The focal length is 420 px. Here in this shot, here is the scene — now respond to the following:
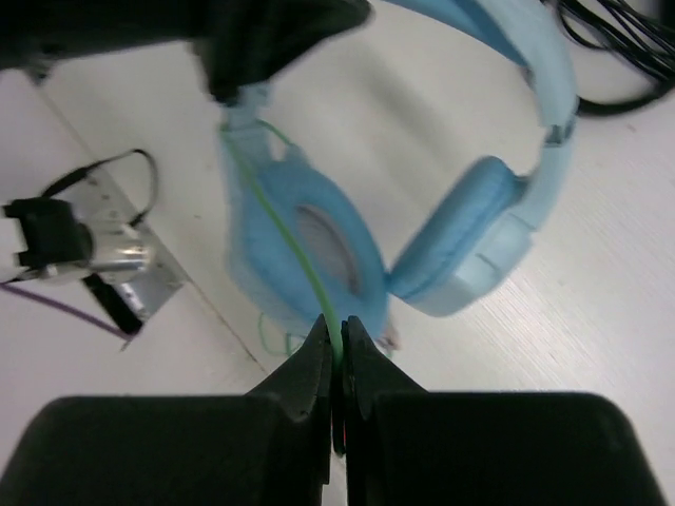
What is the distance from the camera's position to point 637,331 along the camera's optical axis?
43.3 cm

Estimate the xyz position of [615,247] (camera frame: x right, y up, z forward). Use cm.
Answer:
(28.9, 0.9, 43.5)

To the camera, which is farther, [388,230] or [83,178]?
[83,178]

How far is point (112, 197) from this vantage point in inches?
21.36

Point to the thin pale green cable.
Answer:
(285,232)

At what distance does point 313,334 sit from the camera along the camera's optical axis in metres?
0.12

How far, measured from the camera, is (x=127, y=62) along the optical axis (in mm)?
539

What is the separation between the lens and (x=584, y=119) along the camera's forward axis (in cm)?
43.5

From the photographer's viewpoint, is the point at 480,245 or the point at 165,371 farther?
the point at 165,371

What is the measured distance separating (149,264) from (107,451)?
54.6 cm

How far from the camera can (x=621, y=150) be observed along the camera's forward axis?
1.410ft

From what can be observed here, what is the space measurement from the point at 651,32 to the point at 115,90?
0.61 meters

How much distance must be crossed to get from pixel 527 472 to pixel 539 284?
0.47 meters

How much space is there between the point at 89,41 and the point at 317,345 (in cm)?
13.0

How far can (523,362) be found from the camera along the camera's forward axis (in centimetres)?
45.6

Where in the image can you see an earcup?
(305, 242)

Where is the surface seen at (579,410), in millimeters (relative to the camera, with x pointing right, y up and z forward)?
(19, -12, 33)

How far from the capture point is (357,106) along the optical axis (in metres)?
0.48

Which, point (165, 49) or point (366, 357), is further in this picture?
point (165, 49)
